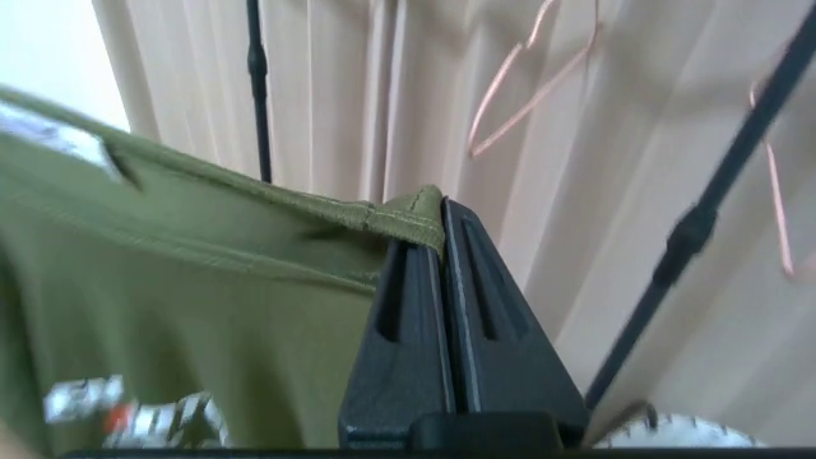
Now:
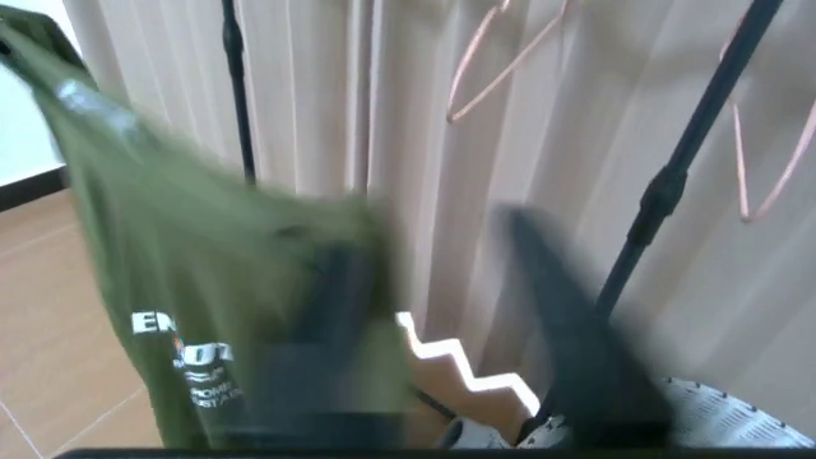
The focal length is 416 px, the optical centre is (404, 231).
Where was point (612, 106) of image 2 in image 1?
[635, 138]
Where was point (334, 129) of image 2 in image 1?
[351, 151]
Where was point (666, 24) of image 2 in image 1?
[693, 58]
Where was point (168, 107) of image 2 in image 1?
[190, 124]
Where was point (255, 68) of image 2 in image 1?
[276, 88]
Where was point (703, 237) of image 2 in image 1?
[729, 276]
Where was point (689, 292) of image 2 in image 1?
[713, 332]
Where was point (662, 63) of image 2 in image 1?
[688, 96]
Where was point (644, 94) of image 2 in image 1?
[669, 128]
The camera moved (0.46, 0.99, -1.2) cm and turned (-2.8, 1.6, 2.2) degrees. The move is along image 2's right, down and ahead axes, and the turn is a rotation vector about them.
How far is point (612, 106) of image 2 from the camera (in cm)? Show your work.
Same point in image 1: (635, 138)
Lens distortion: small
Without the rotation = (635, 138) rotated by (2.8, -1.6, -2.2) degrees = (619, 109)
Disparity in x = 619 − 612 = 7 px, too small to triangulate
Estimated depth ≈ 64.2 cm
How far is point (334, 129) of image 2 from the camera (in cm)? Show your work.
Same point in image 1: (351, 151)
Lens distortion: small
Without the rotation = (351, 151) rotated by (2.8, -1.6, -2.2) degrees = (335, 132)
Disparity in y = 132 − 129 = 3 px, too small to triangulate
Estimated depth ≈ 93.2 cm
